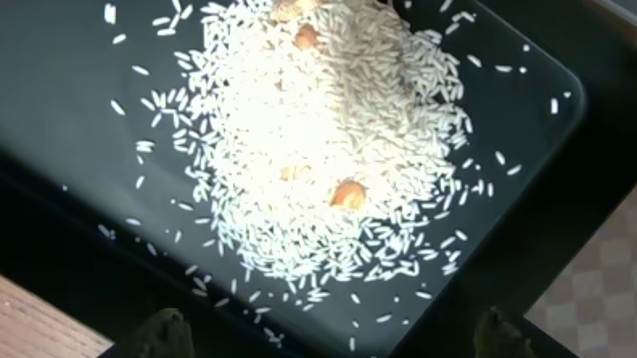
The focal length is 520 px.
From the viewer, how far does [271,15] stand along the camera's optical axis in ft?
0.64

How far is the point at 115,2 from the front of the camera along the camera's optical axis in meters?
0.20

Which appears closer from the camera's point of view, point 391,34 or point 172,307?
point 391,34

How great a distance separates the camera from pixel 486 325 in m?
0.09

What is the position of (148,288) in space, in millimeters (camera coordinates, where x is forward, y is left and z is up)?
(224, 71, -46)

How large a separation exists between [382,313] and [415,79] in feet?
0.34

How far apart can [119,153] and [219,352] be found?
0.09m

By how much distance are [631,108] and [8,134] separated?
240 millimetres

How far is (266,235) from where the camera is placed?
0.723 feet

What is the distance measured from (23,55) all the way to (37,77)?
0.40 inches

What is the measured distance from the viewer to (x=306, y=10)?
19.3 cm

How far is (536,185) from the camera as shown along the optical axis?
21.1 cm

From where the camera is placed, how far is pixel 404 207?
0.706 ft

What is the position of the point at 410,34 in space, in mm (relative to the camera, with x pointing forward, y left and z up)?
(196, -35, 55)

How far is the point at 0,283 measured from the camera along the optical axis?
23.7cm

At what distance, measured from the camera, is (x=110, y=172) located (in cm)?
21.6

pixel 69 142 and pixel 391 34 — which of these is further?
pixel 69 142

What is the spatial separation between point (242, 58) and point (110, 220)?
0.09 metres

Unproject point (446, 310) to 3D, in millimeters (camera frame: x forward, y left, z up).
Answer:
(224, -54, -56)

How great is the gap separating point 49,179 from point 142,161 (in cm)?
4.1

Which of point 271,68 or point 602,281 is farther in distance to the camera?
point 602,281
